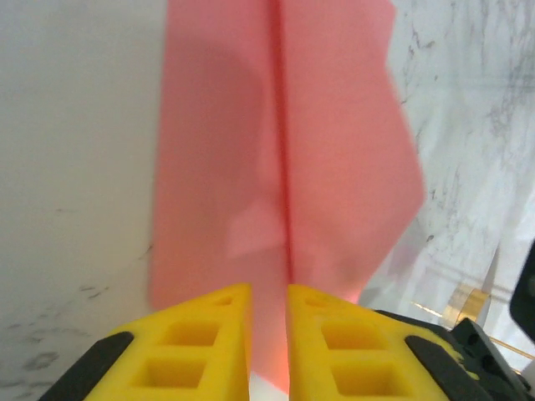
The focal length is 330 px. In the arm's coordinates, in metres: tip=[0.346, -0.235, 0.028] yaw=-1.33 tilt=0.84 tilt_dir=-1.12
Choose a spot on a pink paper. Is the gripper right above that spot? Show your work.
Pink paper: at (284, 150)
Where the gripper would land: (231, 277)
Gap right in the image ≈ 0.025 m
Gap up in the image ≈ 0.038 m
Image right, in the arm's axes = (cos(yaw), sin(yaw)) = (cos(-1.33), sin(-1.33)) = (0.238, -0.971)
Image up, in the arm's axes = (-sin(yaw), cos(yaw)) = (0.971, 0.238)
Move = gap right × image right + gap up × image up = 0.025 × (0.238, -0.971) + 0.038 × (0.971, 0.238) = (0.043, -0.015) m
Target = tip + move = (0.346, -0.235) + (0.043, -0.015) = (0.389, -0.250) m
Length of the move = √(0.043² + (-0.015)²) = 0.046 m
Lined up (within 0.02 m)? 0.046 ≥ 0.02, so no
